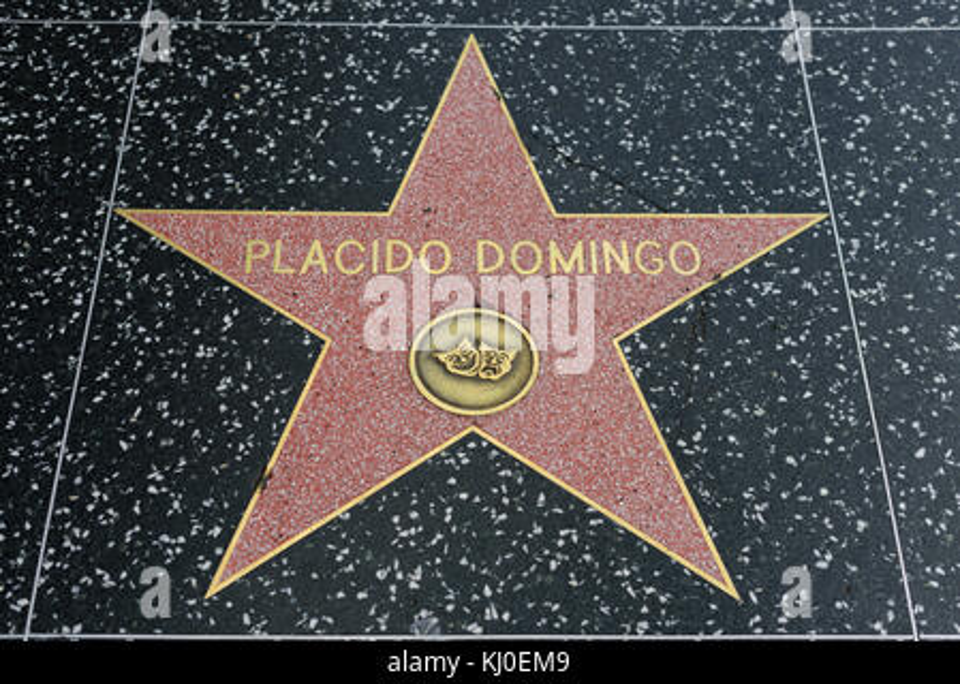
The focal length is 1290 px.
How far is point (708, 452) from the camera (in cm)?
157.0
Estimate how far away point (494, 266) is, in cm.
166.7
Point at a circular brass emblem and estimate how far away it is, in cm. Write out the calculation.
Location: (473, 362)
Edges: (411, 360), (537, 362)
Size in pixels = √((537 - 411)² + (362 - 360)²) = 126 px
Physical size ≈ 15.6 cm
Distance = focal length × physical size / size in pixels = 1290 × 15.6 / 126 = 159.7 cm
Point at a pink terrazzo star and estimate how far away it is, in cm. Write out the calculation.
Location: (377, 385)
Edges: (120, 212), (819, 219)
Size in pixels = √((819 - 120)² + (219 - 212)²) = 699 px
Physical size ≈ 86.1 cm
Distance = focal length × physical size / size in pixels = 1290 × 86.1 / 699 = 158.9 cm
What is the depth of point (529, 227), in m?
1.697
